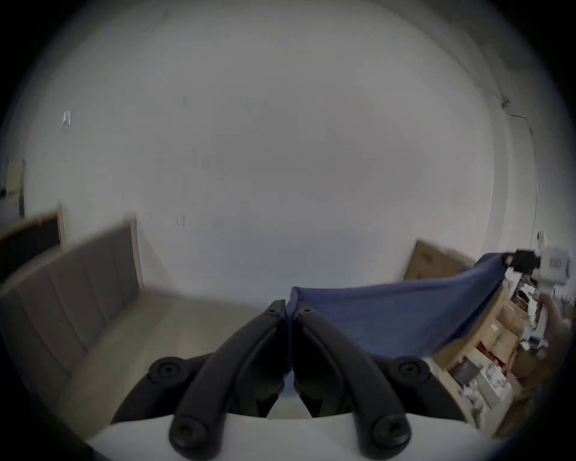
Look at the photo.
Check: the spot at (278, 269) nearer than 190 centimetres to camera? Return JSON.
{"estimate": true}
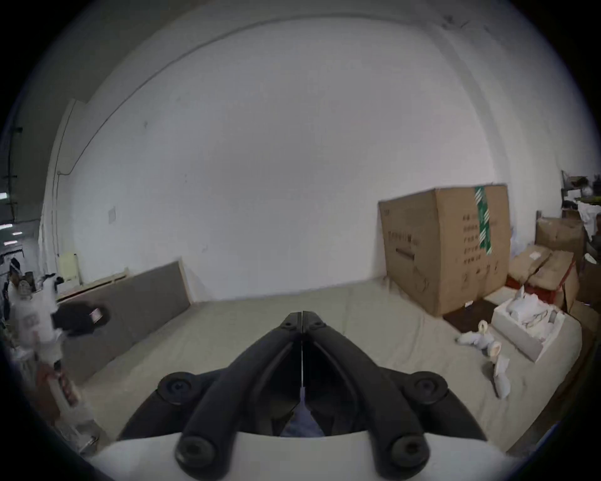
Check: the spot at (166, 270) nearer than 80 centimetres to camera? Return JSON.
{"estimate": false}
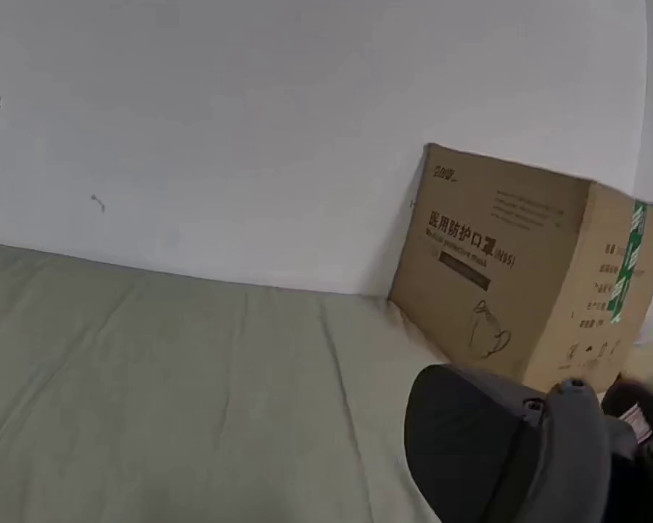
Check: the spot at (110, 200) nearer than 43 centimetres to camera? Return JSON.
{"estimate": false}
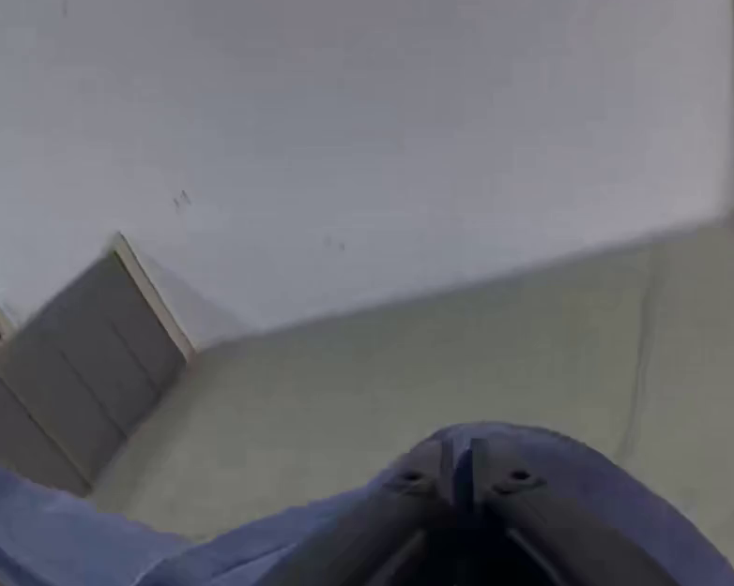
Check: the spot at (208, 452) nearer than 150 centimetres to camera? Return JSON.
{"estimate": true}
